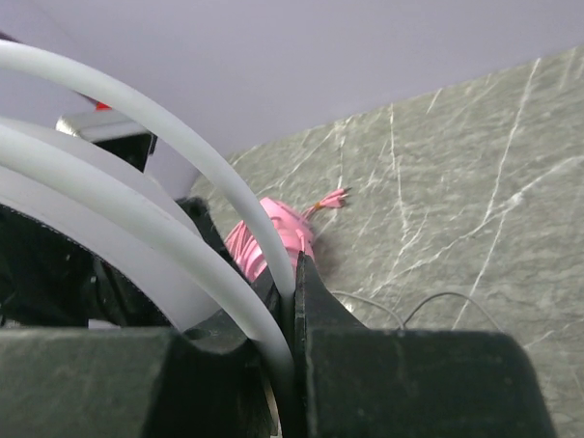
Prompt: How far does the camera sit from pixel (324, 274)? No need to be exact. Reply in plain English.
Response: Pixel (324, 274) is at a depth of 22 in.

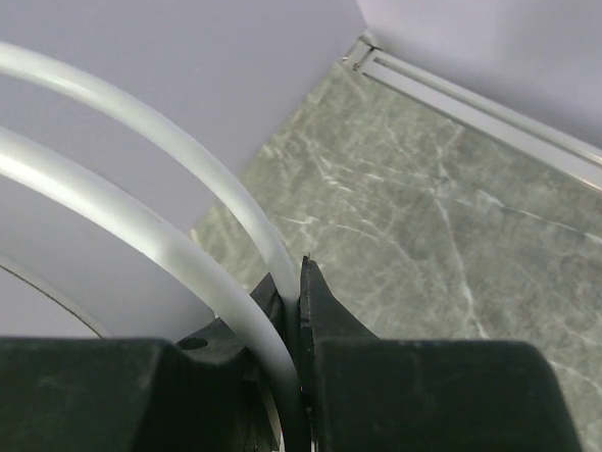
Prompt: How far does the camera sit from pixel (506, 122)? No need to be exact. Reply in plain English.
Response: Pixel (506, 122) is at a depth of 18 in.

